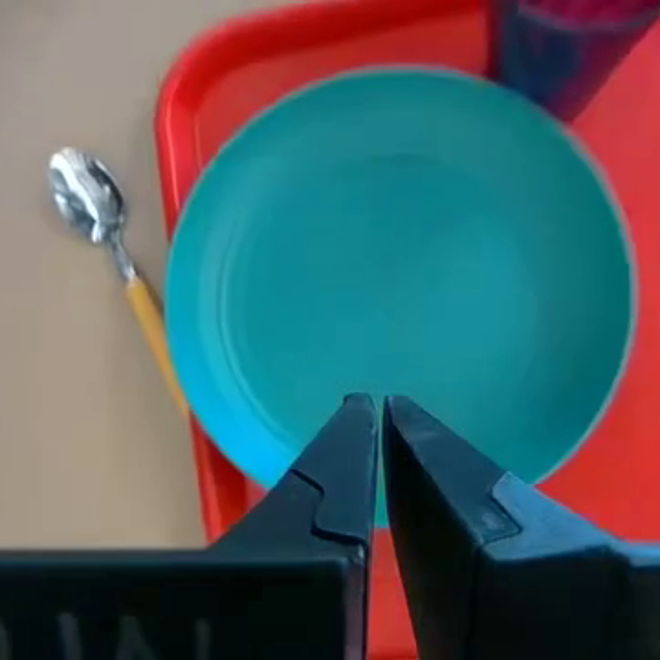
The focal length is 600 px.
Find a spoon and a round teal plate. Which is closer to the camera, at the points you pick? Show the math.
Spoon: pixel (88, 198), depth ~ 39.0 cm
Round teal plate: pixel (402, 263), depth ~ 34.6 cm
Depths: 34.6 < 39.0
Answer: round teal plate
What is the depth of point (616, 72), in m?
0.363
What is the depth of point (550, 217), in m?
0.333
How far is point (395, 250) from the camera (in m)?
0.347
